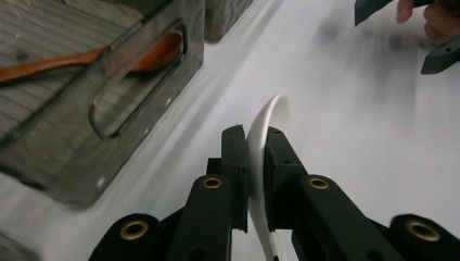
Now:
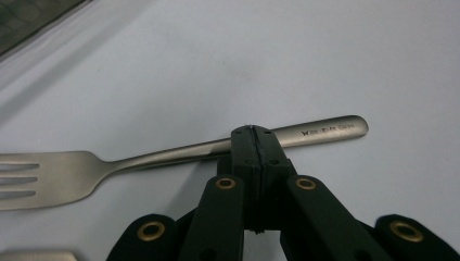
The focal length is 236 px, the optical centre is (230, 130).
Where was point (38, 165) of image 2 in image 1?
out of view
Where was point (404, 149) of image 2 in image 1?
out of view
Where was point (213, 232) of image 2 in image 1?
on the gripper
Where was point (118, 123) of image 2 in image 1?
out of view
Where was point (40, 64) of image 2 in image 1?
out of view
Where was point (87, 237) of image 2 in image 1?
out of view
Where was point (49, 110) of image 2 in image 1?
out of view
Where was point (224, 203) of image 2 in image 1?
on the gripper
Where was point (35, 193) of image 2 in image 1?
out of view
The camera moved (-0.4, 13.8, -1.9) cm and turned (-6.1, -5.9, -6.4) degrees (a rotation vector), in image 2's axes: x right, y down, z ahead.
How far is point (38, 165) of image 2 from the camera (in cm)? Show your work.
In image 1: out of view, so can't triangulate
Depth ≈ 10.4 cm
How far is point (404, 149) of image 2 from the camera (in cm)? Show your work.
In image 1: out of view, so can't triangulate
Depth ≈ 12.1 cm
